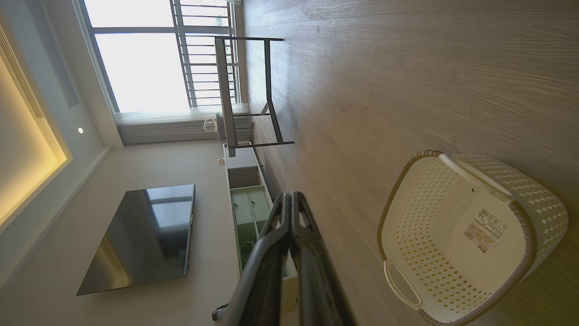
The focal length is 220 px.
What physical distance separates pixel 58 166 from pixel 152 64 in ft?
5.55

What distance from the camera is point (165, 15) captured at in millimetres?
2814

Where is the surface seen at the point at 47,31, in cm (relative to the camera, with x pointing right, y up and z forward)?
(-251.6, 135.1, 215.2)

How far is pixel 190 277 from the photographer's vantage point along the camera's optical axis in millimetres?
1524

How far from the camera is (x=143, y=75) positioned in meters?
3.02

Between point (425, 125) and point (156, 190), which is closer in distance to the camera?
point (425, 125)

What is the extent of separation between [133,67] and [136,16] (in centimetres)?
63.4

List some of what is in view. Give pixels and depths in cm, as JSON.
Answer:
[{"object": "low cabinet", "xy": [246, 199], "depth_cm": 191.5}, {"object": "wall screen", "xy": [140, 235], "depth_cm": 169.2}, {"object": "metal-legged table", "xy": [225, 90], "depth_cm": 128.6}]

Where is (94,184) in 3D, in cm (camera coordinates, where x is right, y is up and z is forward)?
(-205.9, -24.1, 229.2)

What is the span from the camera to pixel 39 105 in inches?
75.29

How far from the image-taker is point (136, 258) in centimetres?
151.3

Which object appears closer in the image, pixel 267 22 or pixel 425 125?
pixel 425 125

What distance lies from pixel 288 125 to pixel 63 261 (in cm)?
192.1

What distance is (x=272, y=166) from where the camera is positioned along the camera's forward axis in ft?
7.81

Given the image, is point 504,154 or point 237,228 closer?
point 504,154

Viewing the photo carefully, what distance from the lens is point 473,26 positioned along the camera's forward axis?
1.335ft

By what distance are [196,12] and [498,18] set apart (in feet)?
11.41

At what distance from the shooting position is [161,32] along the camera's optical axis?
2871 mm
